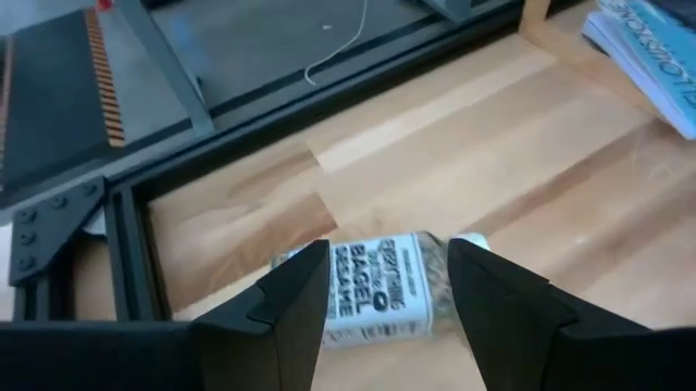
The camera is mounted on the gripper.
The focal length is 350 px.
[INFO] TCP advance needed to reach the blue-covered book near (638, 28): 21.0 cm
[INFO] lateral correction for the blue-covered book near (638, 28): right
